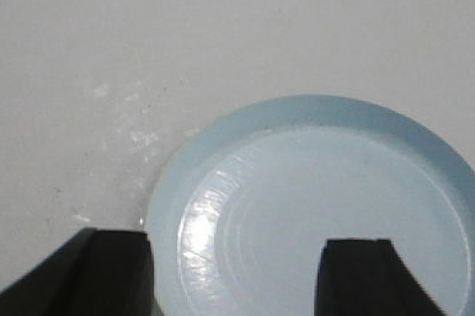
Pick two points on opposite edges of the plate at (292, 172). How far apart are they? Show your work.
Real size: about 18.8 cm
Edges: (164, 313), (474, 172)
Size in pixels = sqrt((474 - 164)^2 + (313 - 172)^2) = 341 px
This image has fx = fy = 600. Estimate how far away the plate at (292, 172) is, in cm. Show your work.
Distance = focal length * real size / size in pixels = 600 * 18.8 / 341 = 33.1 cm
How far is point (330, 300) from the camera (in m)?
0.10
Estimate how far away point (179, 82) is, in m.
0.41
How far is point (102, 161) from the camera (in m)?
0.37
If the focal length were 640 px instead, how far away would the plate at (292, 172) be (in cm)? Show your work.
Distance = focal length * real size / size in pixels = 640 * 18.8 / 341 = 35.3 cm
